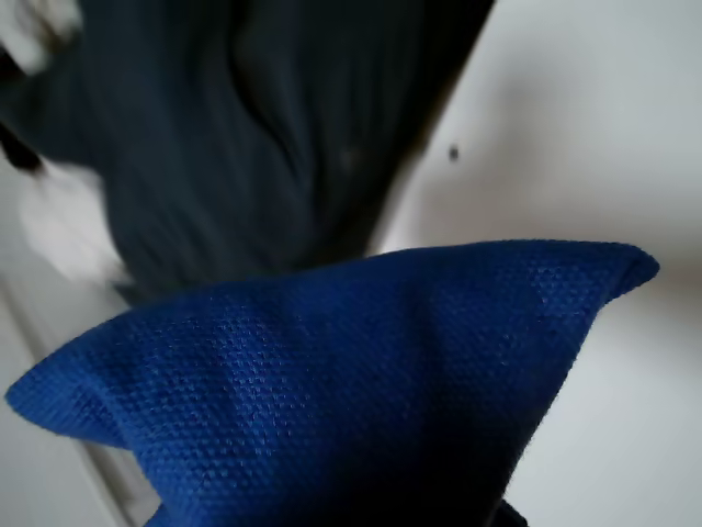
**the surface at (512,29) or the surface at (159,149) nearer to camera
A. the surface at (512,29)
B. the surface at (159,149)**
A

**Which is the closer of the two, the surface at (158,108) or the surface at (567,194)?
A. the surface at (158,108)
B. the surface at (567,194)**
B

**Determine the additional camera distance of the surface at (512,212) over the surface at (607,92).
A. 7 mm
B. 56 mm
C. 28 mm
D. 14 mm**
B

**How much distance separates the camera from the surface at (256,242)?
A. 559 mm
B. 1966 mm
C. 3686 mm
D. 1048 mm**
A

